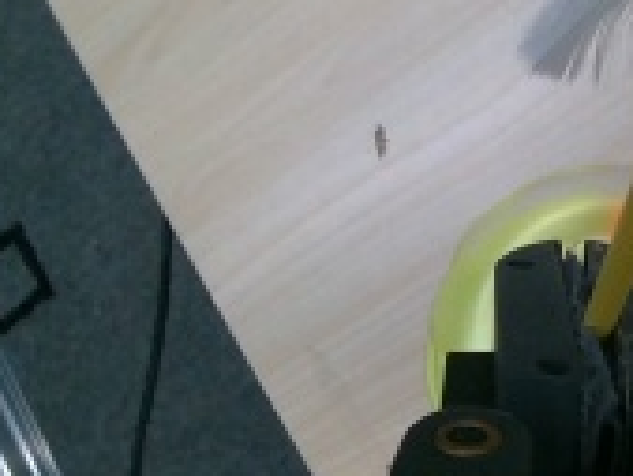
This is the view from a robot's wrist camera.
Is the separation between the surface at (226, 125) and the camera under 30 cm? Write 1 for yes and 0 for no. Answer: 0
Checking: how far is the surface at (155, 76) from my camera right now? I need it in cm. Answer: 44.2
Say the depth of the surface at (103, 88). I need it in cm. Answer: 45.4
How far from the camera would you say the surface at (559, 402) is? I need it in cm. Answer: 8.2
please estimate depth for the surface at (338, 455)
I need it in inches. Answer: 15.2
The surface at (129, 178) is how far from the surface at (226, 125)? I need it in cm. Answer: 82.4
